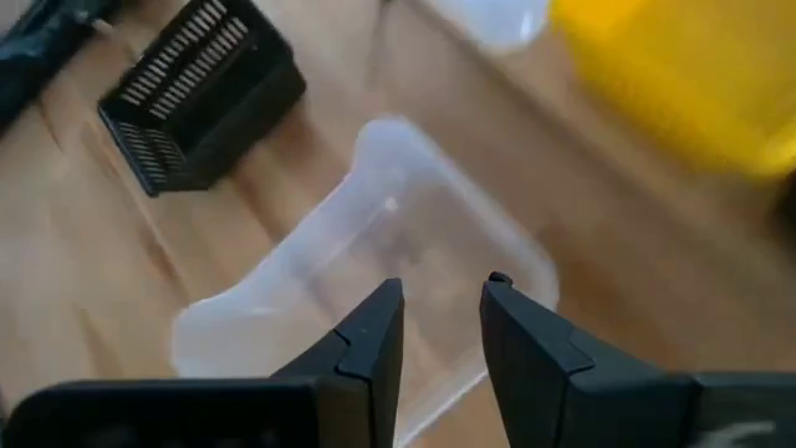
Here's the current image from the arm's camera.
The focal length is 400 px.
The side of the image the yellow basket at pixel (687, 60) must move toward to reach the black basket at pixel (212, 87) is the left.
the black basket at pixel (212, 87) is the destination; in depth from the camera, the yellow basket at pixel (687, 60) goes farther
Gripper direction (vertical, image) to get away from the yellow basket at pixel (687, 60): down.
